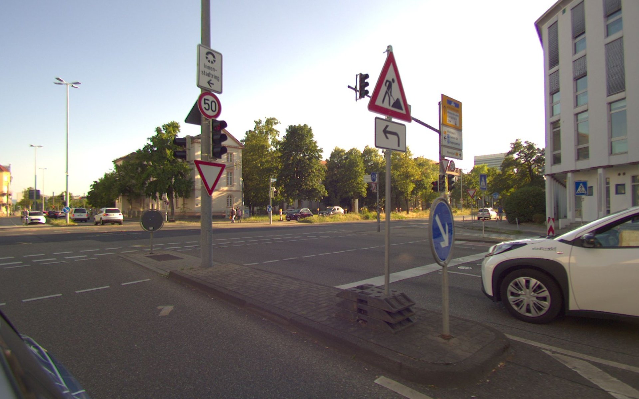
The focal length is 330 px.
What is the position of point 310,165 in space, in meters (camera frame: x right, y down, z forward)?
(-0.79, -5.54, 57.93)

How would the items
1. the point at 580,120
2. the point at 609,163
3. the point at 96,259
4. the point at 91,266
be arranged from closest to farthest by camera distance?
the point at 91,266
the point at 96,259
the point at 609,163
the point at 580,120

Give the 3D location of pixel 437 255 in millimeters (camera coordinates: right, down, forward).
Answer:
(3839, 1753, 10382)

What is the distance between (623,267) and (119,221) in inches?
1398

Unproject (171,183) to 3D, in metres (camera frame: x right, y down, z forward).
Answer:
(-21.91, -2.31, 50.98)

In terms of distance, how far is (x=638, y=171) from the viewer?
20.1 m

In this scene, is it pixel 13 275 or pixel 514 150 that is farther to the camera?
pixel 514 150

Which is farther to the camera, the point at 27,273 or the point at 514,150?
the point at 514,150

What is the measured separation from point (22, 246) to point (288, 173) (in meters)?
44.9

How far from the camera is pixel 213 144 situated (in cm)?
5768

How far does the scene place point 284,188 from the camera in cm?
5873

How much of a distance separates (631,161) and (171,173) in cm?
5296

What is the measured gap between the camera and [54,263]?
28.8ft

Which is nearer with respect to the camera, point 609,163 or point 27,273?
point 27,273

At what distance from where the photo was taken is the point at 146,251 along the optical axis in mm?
11209

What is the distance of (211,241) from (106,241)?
15.8 ft

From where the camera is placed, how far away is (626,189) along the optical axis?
20.7 metres

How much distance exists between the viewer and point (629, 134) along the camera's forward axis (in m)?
23.4

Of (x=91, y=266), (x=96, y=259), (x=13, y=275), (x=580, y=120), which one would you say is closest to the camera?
(x=13, y=275)

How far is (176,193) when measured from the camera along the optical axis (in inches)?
2082

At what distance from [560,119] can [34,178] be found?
85.9 meters

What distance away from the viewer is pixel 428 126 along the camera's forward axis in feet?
51.1

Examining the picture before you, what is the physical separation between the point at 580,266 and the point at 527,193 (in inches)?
1184
